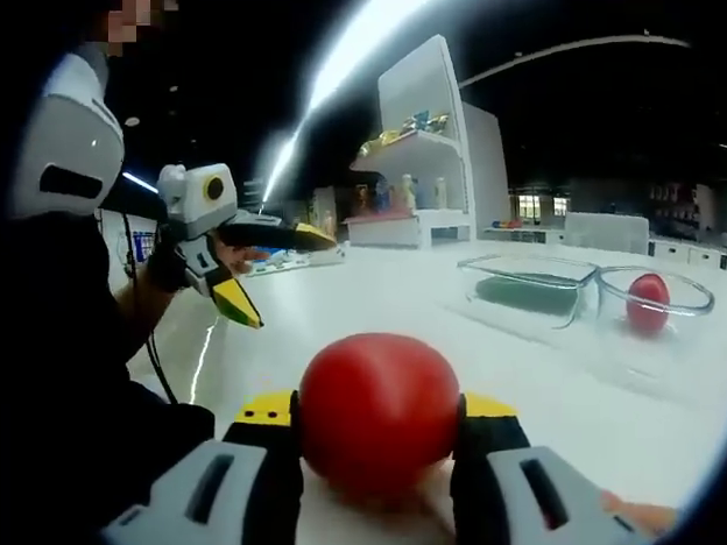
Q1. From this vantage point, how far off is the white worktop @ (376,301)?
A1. About 40.6 centimetres

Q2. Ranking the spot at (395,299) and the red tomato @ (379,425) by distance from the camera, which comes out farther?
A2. The spot at (395,299)

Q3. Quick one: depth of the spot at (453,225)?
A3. About 111.2 centimetres

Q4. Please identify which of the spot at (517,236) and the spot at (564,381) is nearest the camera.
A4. The spot at (564,381)

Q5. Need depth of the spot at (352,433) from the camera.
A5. About 6.6 centimetres

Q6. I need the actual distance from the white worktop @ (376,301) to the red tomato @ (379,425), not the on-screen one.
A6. About 34.0 centimetres

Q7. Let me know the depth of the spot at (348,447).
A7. About 6.5 centimetres

